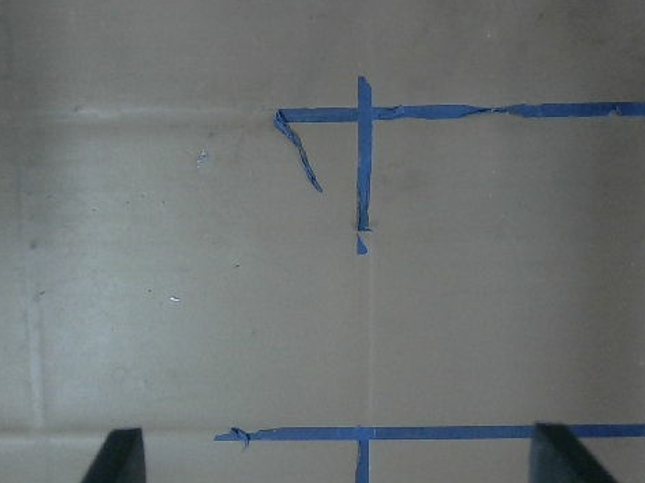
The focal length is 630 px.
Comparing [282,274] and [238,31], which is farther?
[282,274]

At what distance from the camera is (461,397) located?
1.604 feet

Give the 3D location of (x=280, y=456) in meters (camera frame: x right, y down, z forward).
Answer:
(-0.032, 0.164, 0.490)

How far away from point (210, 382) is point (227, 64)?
236 millimetres

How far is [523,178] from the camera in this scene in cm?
46.4

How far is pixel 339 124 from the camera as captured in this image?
45.3cm

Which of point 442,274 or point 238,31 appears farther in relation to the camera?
point 442,274

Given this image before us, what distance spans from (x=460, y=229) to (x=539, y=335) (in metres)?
0.100

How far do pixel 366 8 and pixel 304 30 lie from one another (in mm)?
46

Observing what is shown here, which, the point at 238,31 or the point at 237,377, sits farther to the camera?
the point at 237,377

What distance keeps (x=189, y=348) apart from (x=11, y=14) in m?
0.273

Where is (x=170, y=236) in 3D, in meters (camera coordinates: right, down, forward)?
(-0.111, -0.004, 0.460)

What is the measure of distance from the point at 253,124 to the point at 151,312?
0.159m

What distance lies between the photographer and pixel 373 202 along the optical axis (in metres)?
0.463

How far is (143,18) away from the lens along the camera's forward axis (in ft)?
1.426

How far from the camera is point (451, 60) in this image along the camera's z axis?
0.449 meters

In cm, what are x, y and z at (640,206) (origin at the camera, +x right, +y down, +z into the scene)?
(23.0, -2.6, 47.1)

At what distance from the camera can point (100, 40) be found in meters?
0.436

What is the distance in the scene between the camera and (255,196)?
0.458 metres

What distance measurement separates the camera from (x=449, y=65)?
1.475 ft

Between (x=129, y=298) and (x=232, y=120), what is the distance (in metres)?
0.152
